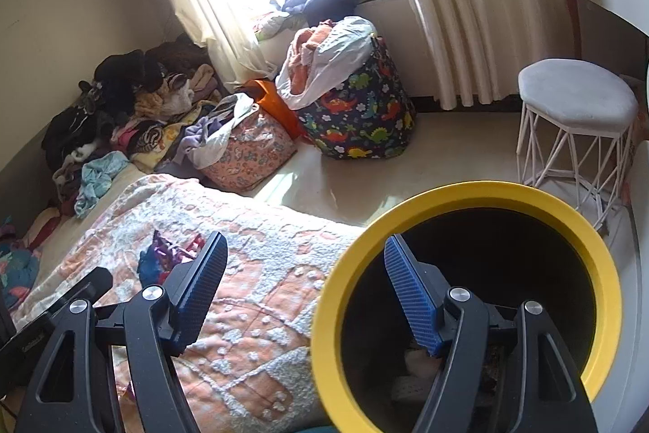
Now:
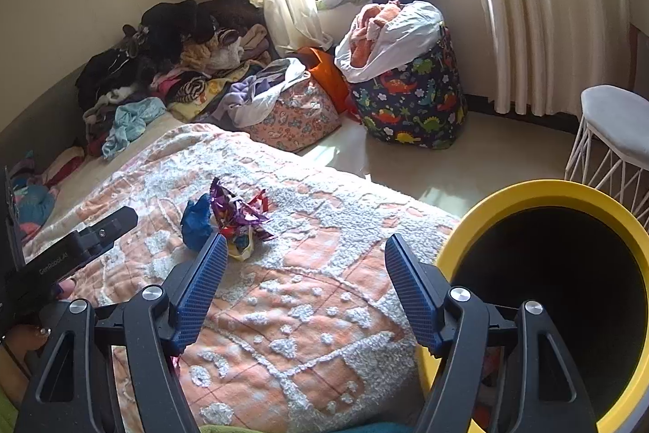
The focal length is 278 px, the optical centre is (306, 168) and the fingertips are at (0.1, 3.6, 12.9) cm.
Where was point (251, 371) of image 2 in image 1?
[199, 388]
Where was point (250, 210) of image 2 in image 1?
[186, 254]
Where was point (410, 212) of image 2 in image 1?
[324, 236]
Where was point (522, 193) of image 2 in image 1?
[440, 198]
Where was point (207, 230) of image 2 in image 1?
[158, 275]
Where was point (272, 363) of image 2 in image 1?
[213, 380]
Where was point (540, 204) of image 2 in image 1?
[461, 207]
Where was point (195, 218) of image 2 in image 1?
[148, 266]
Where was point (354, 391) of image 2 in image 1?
[284, 400]
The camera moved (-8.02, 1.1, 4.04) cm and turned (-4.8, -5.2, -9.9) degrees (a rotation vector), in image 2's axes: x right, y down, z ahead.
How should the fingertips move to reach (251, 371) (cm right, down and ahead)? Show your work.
Match in image 1: (199, 388)
Lens distortion: too large to triangulate
Depth by eye ≈ 19.3 cm
Right of the camera ≈ -4.9 cm
Down from the camera ≈ 18.0 cm
From the fingertips = (right, down, depth) − fingertips = (-4.9, 18.0, 19.3) − (0.1, 3.6, 12.9) = (-5.0, 14.4, 6.4) cm
Is that point where the fingertips would close? no
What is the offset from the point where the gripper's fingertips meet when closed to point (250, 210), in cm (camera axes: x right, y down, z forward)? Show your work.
Match in image 1: (186, 254)
Lens distortion: too large to triangulate
Depth by eye ≈ 31.6 cm
Right of the camera = (x − centre x) × depth ÷ focal length = (250 − 306) × 31.6 ÷ 278 = -6.4 cm
Down from the camera = (y − centre y) × depth ÷ focal length = (210 − 168) × 31.6 ÷ 278 = 4.8 cm
From the fingertips = (right, down, depth) − fingertips = (-6.4, 4.8, 31.6) − (0.1, 3.6, 12.9) = (-6.5, 1.2, 18.7) cm
Is that point where the fingertips would close? no
